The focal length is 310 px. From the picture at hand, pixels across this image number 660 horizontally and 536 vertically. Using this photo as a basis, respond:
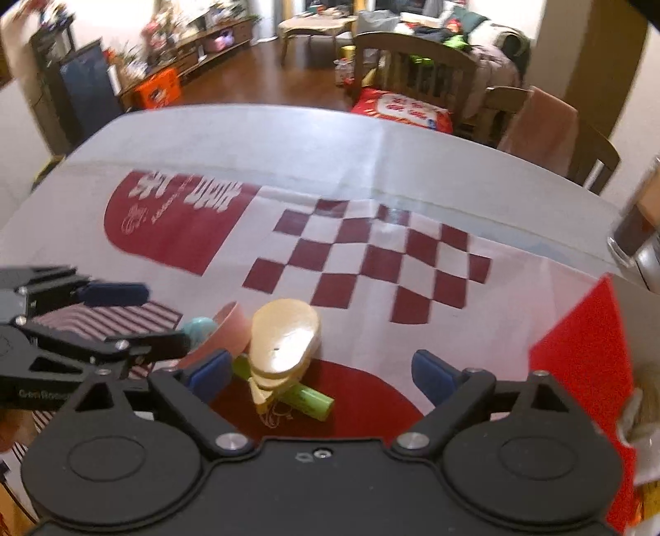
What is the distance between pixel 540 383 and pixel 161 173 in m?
0.43

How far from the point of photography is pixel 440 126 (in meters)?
0.83

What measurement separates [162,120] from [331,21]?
3.20 metres

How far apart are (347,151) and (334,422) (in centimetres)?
31.6

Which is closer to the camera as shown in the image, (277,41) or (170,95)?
(170,95)

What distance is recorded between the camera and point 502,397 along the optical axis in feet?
0.24

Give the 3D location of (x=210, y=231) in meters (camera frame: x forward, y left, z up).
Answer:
(0.288, 0.112, 0.051)

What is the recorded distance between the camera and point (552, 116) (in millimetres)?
544

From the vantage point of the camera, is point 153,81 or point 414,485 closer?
point 414,485

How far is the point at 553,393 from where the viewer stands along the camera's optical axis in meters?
0.07

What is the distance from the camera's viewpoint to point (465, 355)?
0.715 feet

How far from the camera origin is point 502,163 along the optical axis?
374 mm

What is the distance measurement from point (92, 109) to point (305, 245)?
7.685ft

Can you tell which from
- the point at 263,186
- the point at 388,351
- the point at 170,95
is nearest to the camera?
the point at 388,351

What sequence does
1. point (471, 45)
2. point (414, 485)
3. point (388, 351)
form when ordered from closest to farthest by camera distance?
point (414, 485) → point (388, 351) → point (471, 45)

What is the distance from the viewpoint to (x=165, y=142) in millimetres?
396

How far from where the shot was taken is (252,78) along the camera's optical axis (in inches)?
94.27

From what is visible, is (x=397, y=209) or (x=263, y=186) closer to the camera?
(x=397, y=209)

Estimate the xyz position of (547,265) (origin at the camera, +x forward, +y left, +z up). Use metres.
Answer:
(0.266, -0.239, 0.018)

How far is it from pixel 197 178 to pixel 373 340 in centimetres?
28.1

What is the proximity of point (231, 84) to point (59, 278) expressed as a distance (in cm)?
293.0

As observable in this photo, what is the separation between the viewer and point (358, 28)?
1643 mm

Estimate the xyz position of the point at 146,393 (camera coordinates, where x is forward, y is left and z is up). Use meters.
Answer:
(0.074, 0.051, -0.032)
